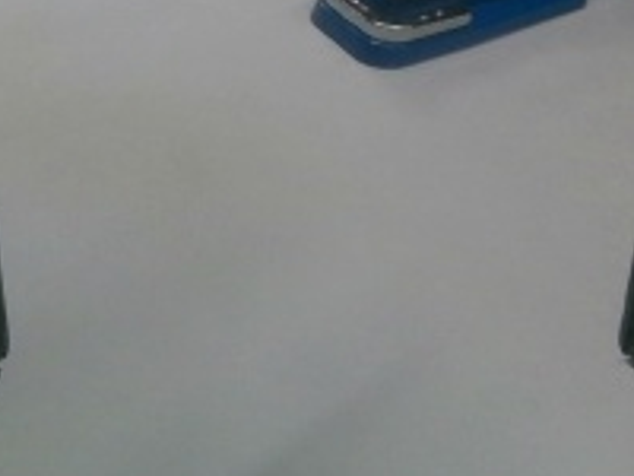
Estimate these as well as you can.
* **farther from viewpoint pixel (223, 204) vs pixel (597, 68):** Pixel (597, 68).
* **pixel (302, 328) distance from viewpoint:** 190 millimetres.
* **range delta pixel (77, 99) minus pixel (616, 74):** -51 millimetres.
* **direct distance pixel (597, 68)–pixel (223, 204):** 181 millimetres.
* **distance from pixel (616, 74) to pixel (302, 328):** 194 millimetres.
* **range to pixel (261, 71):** 275 millimetres.
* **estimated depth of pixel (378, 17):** 280 millimetres.
